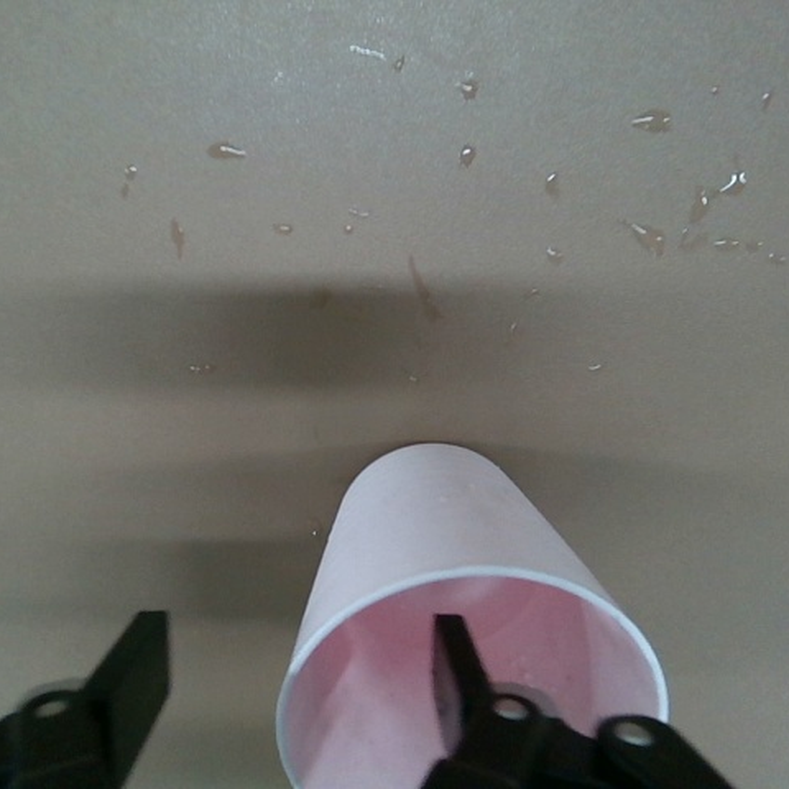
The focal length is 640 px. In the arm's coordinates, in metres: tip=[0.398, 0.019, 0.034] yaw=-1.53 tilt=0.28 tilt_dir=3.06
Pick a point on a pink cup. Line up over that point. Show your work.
Pink cup: pixel (436, 535)
Going straight down, the gripper lands at: (300, 642)
Gap right in the image ≈ 0.031 m
Gap up in the image ≈ 0.044 m
Image right, in the arm's axes = (cos(yaw), sin(yaw)) = (cos(-1.53), sin(-1.53)) = (0.041, -0.999)
Image up, in the arm's axes = (-sin(yaw), cos(yaw)) = (0.999, 0.041)
Move = gap right × image right + gap up × image up = 0.031 × (0.041, -0.999) + 0.044 × (0.999, 0.041) = (0.045, -0.029) m
Goal = tip + move = (0.398, 0.019) + (0.045, -0.029) = (0.443, -0.010) m
Length of the move = √(0.045² + (-0.029)²) = 0.054 m
Lined up already (within 0.02 m)? 0.054 ≥ 0.02, so no
